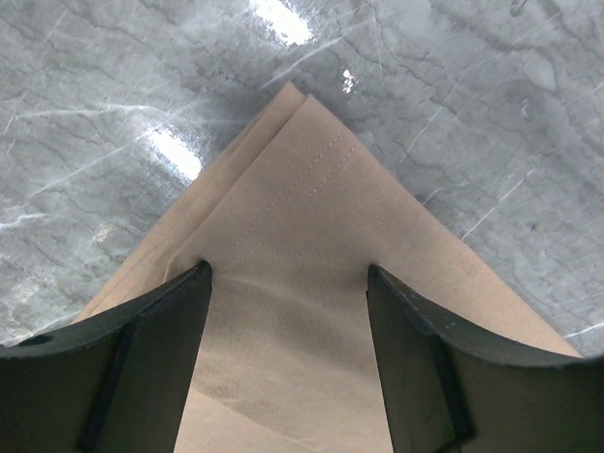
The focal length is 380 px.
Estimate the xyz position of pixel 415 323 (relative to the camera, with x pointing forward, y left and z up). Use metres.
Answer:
(0.089, -0.027, -0.023)

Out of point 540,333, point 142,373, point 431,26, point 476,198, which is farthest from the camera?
point 540,333

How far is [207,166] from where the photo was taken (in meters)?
0.140

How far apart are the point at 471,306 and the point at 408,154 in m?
0.074

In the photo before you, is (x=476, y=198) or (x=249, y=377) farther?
(x=249, y=377)

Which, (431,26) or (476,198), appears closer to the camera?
(431,26)

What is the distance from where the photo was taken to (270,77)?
12.9 centimetres

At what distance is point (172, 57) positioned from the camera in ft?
0.415

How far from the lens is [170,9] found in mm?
121

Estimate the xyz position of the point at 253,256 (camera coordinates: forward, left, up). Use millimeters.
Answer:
(153, 20, -12)

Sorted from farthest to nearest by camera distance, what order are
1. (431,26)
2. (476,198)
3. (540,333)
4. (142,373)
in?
(540,333) → (476,198) → (431,26) → (142,373)

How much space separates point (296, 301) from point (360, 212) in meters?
0.047

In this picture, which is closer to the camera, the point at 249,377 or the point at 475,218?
the point at 475,218

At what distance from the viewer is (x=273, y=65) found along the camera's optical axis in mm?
128

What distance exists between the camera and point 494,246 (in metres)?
0.152

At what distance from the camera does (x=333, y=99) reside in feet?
0.433

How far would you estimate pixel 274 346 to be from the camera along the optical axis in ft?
0.557

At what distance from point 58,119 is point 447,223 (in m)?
0.149

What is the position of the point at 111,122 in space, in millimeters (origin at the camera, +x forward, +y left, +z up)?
(134, 68, 37)

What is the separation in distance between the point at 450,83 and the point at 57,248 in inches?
6.37

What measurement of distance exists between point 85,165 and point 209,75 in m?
0.058

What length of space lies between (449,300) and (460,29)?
104 mm

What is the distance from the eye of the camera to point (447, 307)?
0.164m
